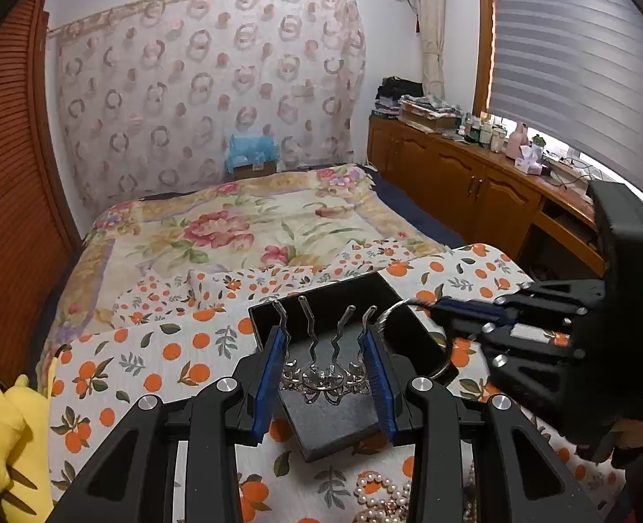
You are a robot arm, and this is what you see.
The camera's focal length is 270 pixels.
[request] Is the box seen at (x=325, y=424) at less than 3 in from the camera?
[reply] No.
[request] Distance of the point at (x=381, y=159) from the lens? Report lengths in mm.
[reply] About 2073 mm.
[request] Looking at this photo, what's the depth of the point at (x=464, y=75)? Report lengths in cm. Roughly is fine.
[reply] About 142 cm.
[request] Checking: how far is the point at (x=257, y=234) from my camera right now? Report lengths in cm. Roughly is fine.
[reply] About 93 cm.
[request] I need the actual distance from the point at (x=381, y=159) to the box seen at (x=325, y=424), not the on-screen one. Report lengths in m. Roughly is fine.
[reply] About 2.19 m.
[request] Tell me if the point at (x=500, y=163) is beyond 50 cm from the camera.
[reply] Yes.
